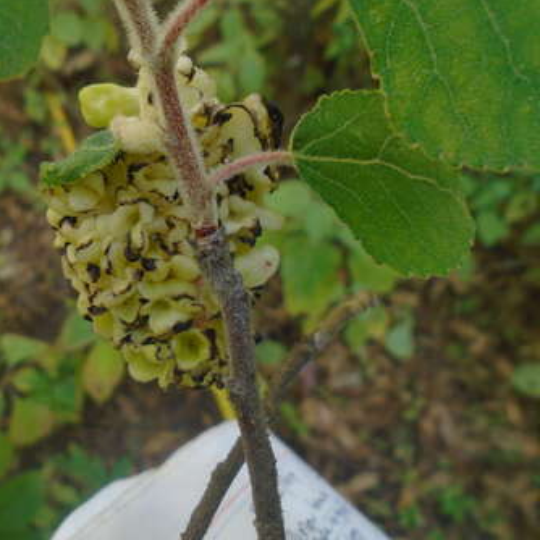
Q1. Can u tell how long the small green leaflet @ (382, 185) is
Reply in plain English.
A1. Measured along its longest side, the small green leaflet @ (382, 185) is about 0.04 metres.

